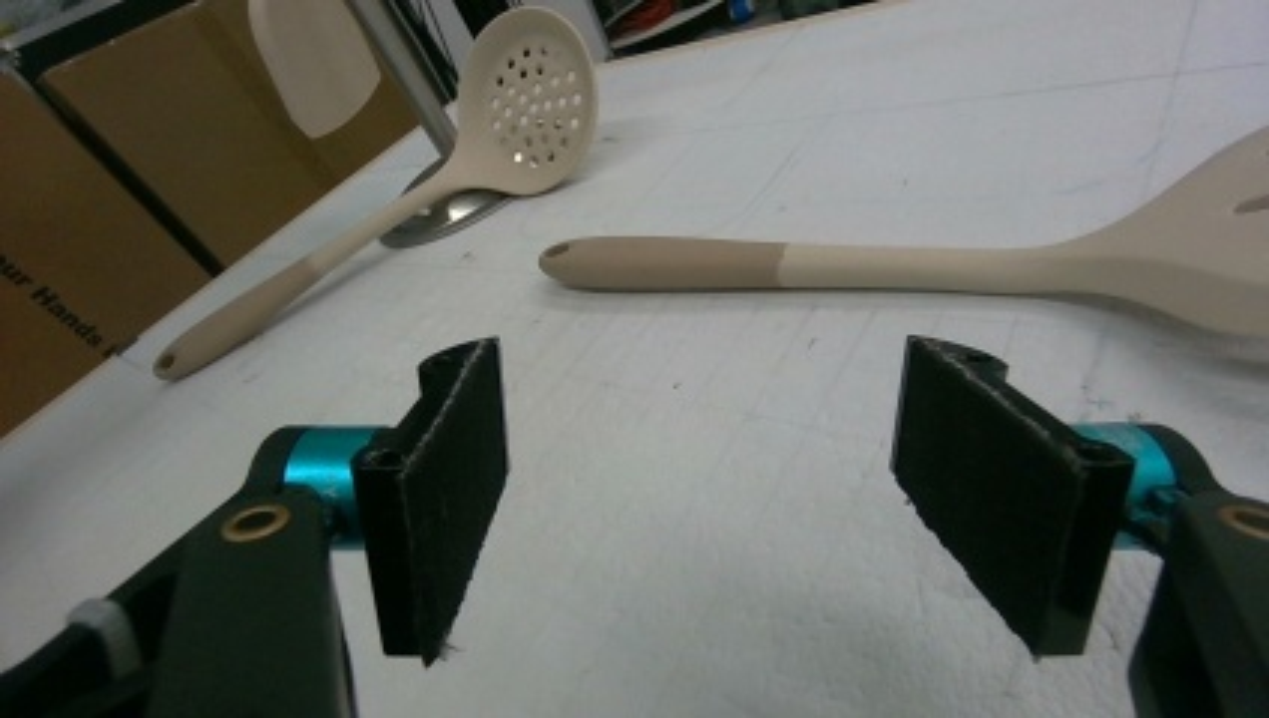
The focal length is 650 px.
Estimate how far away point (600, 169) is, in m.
0.372
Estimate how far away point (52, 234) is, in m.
1.501
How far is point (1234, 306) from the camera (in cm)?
13.6
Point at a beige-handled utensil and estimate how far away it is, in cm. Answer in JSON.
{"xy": [1177, 258], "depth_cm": 14.7}
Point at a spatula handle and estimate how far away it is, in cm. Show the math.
Location: (606, 261)
Edge pixels: (540, 262), (1051, 266)
Apparent size = sqrt((1051 - 540)**2 + (266 - 262)**2) = 511 px
Real size ~ 18.4 cm
Distance = focal length * real size / apparent size = 650 * 18.4 / 511 = 23.4 cm
